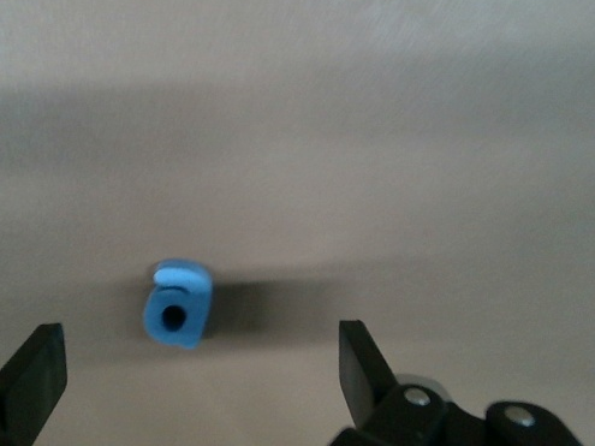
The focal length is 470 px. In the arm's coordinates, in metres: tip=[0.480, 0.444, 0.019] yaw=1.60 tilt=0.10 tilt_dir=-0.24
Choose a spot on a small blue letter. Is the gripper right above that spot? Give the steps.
Small blue letter: at (177, 305)
Going straight down, the gripper lands at: (205, 307)
Offset right in the picture ~ -0.012 m
Offset up in the picture ~ -0.002 m
Picture right, in the arm's axes = (cos(yaw), sin(yaw)) = (cos(1.60), sin(1.60)) = (-0.029, 1.000)
Picture up, in the arm's axes = (-sin(yaw), cos(yaw)) = (-1.000, -0.029)
Move = offset right * picture right + offset up * picture up = -0.012 * (-0.029, 1.000) + (-0.002) * (-1.000, -0.029) = (0.002, -0.012) m
Target = tip + move = (0.480, 0.444) + (0.002, -0.012) = (0.482, 0.432) m
Length of the move = sqrt(0.002**2 + (-0.012)**2) = 0.012 m
Lined up (within 0.02 m)? 0.012 < 0.02, so yes
